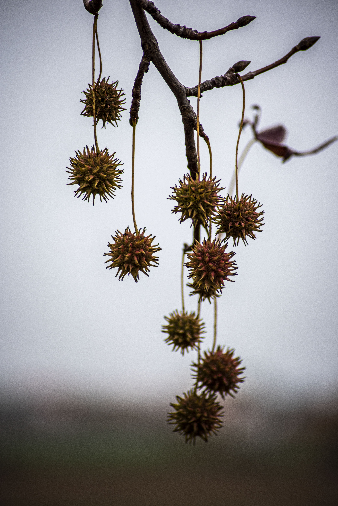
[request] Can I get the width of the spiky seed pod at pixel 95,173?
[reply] about 0.031 m
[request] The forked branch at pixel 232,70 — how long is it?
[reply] about 0.081 m
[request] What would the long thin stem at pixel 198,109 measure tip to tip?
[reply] about 0.071 m
